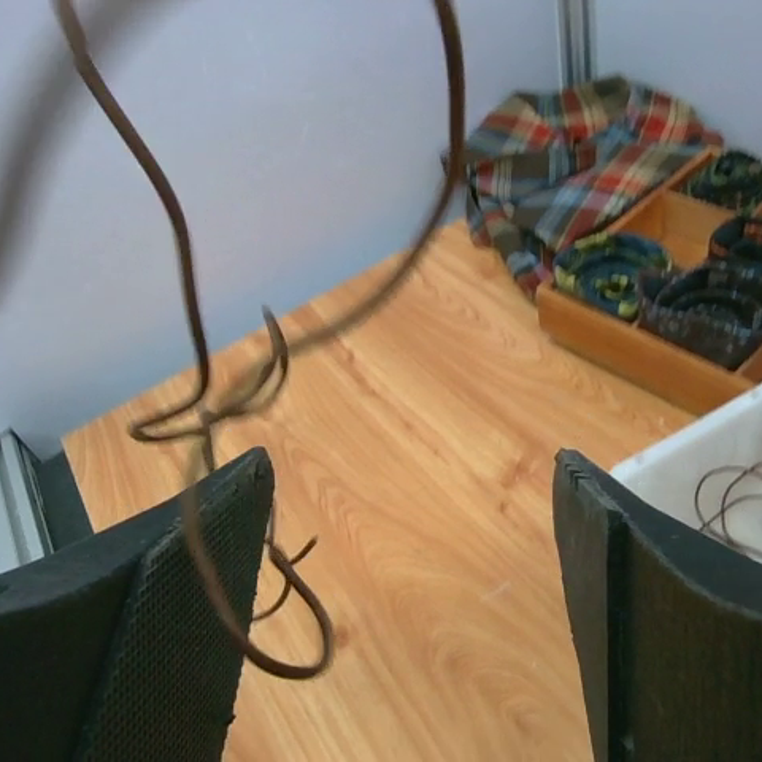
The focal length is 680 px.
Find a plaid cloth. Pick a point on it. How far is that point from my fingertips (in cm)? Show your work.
Where the fingertips would meet: at (413, 467), depth ≈ 14.9 cm
Plaid cloth: at (580, 146), depth ≈ 68.8 cm
Forward = object depth − fingertip depth = 68.8 − 14.9 = 53.9 cm
Right of the fingertips ≈ 14.6 cm
Down from the fingertips ≈ -25.2 cm
Total distance = √(forward² + right² + down²) = √(53.9² + 14.6² + (-25.2)²) = 61.3 cm
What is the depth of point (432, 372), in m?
0.604
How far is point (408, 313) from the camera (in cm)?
67.1
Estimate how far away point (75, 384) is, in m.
0.668
